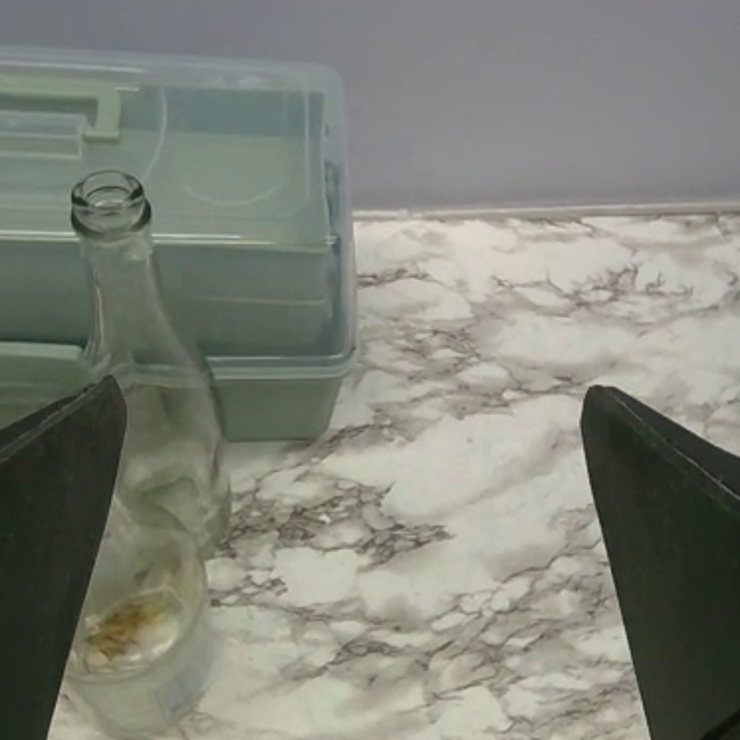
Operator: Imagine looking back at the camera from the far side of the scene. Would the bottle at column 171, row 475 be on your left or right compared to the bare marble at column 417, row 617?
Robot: Right.
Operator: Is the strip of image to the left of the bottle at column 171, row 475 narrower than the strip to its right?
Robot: Yes.
